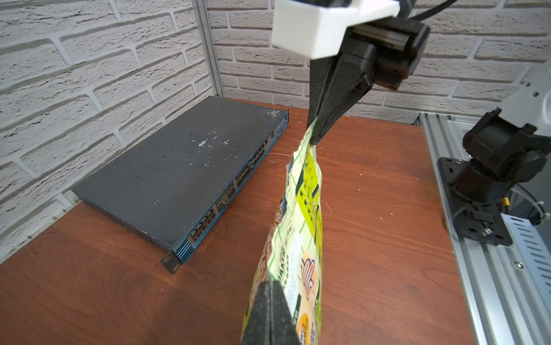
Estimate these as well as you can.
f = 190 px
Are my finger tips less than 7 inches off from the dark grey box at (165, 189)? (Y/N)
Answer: N
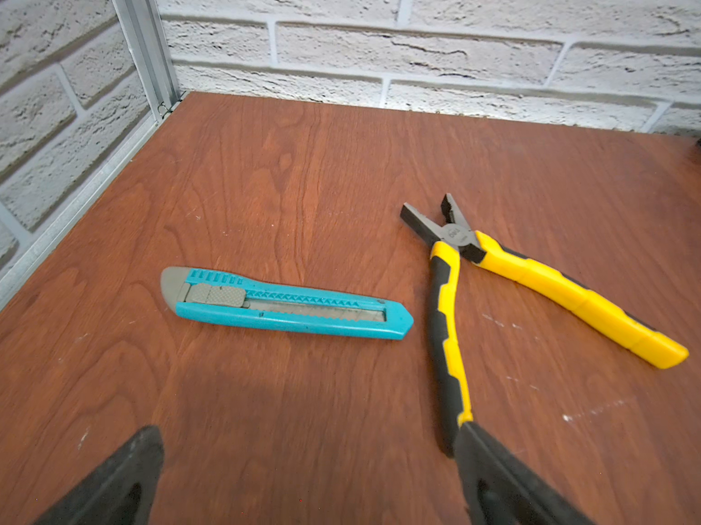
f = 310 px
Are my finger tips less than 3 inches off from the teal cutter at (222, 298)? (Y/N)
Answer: N
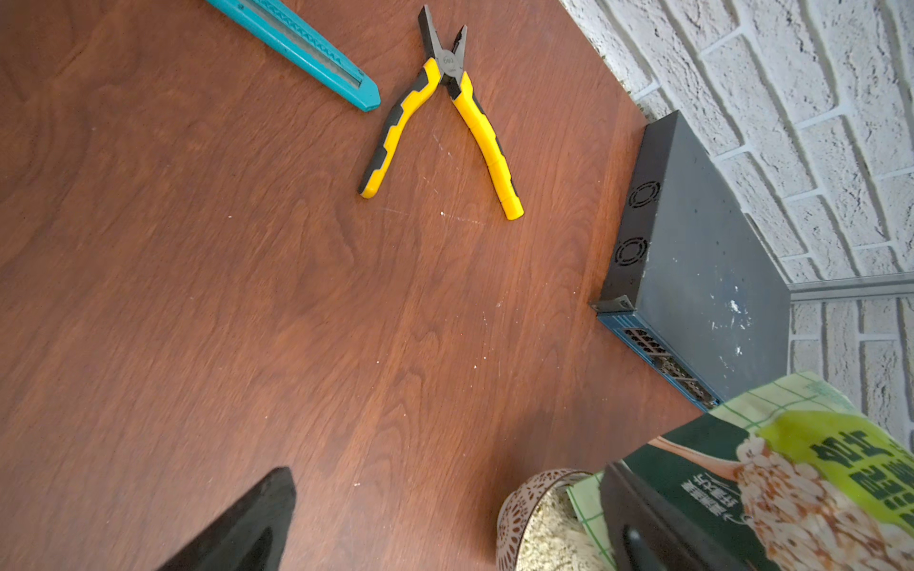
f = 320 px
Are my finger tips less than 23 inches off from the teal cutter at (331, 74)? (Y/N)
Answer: Y
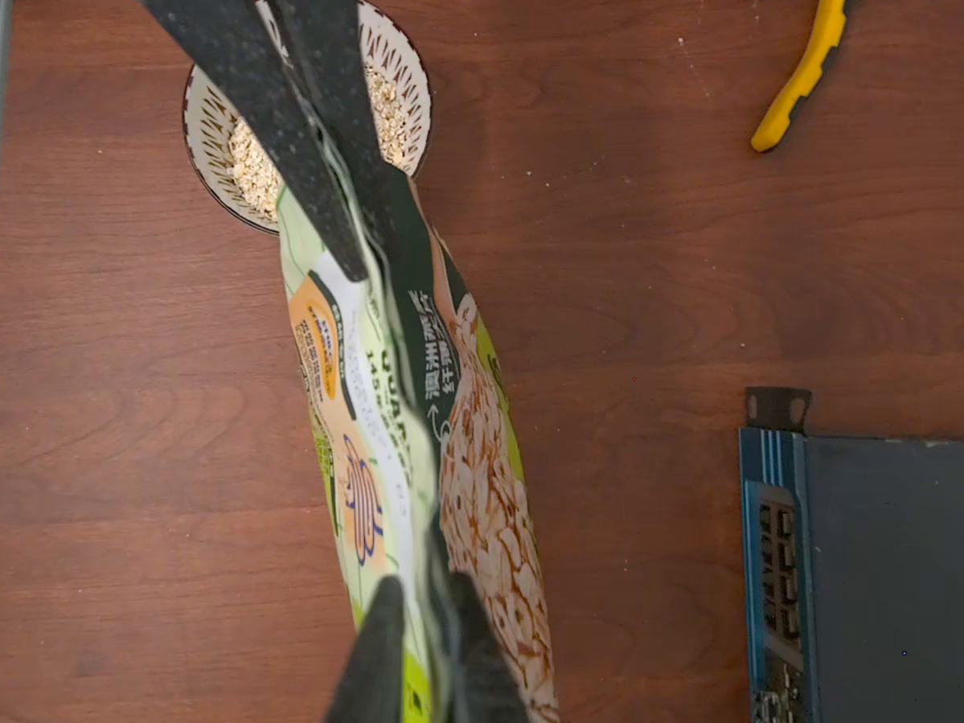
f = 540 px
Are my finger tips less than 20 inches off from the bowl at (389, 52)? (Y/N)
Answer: Y
